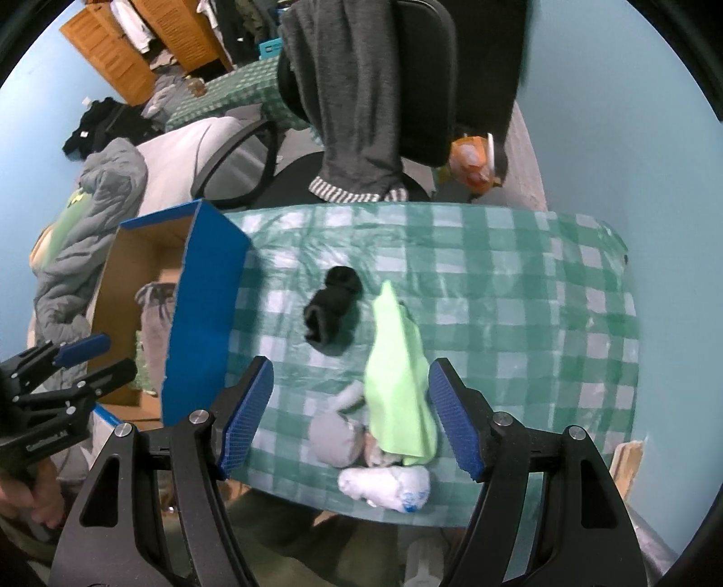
### distance camera the spot at 209,72
Use centimetres.
158.7

### what depth is the spot at 565,248 at
Use centimetres.
27.6

### What distance separates the black rolled sock at pixel 331,311 from the camera? Use centimetres.
29.2

### Please identify which of the green-checked bench at pixel 519,316 and the light green cloth at pixel 397,387 is nearest the camera.
light green cloth

### Which is nearest the camera out of the spot at 332,81 and the spot at 507,333?
spot at 507,333

### What's the as-the-crow-flies distance from the light green cloth at pixel 397,387 to the green-checked bench at pixel 519,316? Use centimetres.
16.5

